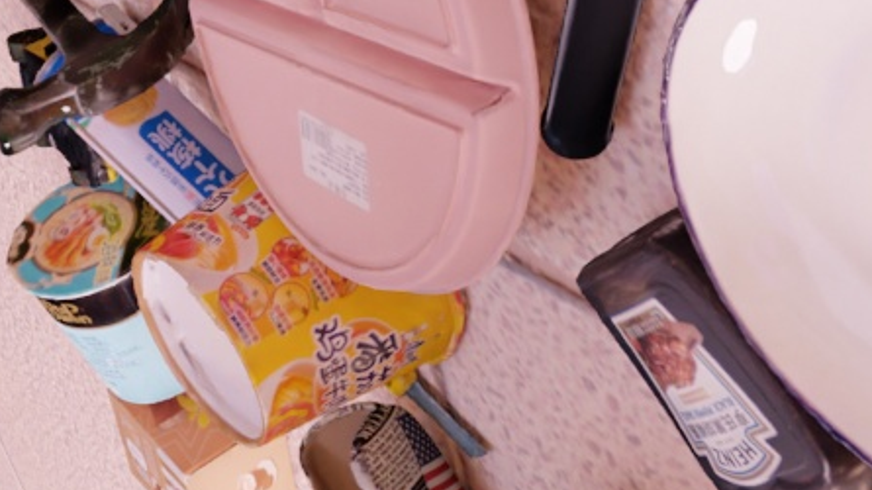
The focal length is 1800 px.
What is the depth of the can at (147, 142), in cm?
94.1
